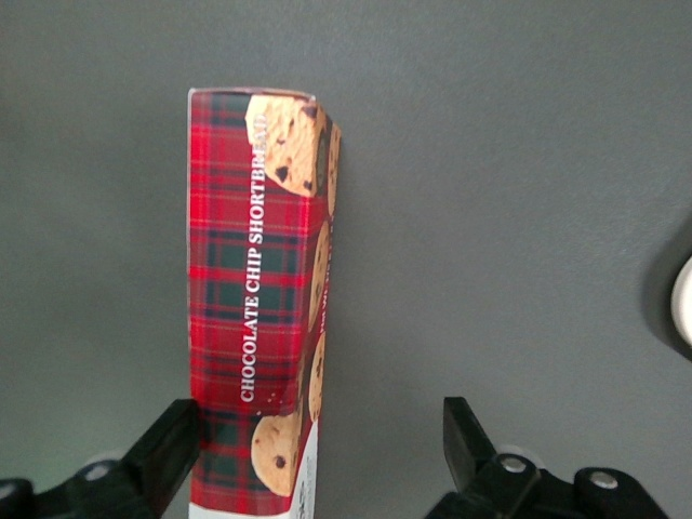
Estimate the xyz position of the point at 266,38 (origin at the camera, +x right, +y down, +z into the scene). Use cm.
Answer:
(-4.0, -10.9, 20.0)

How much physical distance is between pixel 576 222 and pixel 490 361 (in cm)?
8.7

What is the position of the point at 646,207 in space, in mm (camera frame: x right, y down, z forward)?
(153, -30, 215)

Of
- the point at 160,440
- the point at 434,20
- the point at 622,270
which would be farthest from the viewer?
the point at 622,270

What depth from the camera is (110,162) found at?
210 millimetres

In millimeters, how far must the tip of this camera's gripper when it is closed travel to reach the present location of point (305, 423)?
17

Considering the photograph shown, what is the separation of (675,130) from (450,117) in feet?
0.37

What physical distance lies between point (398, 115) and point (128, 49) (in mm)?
135

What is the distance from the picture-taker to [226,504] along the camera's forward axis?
145 millimetres

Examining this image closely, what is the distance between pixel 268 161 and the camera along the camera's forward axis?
5.02 inches

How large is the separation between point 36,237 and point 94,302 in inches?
1.73

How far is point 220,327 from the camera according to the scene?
13.4cm

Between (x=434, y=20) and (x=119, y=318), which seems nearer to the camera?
(x=434, y=20)

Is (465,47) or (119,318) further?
(119,318)

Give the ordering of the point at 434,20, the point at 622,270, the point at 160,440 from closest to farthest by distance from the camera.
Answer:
the point at 160,440 < the point at 434,20 < the point at 622,270

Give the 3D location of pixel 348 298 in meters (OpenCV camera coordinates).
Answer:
(0.000, 0.018, 0.223)

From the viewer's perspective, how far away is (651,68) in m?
0.20

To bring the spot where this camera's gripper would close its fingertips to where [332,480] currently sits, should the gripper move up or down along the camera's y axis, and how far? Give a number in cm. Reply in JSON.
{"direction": "down", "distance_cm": 7.2}

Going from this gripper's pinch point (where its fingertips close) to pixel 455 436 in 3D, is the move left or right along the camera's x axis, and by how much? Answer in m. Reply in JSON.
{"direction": "right", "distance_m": 0.045}

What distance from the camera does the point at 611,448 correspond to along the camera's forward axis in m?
0.24

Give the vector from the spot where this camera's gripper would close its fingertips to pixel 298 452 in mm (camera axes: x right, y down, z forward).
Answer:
(-7, 19, -5)

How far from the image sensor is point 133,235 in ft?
0.71

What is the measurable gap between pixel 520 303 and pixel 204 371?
16.5cm

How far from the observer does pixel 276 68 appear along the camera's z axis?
202mm

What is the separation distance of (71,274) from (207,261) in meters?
0.14

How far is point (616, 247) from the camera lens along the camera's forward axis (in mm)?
219

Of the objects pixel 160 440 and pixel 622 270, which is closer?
pixel 160 440
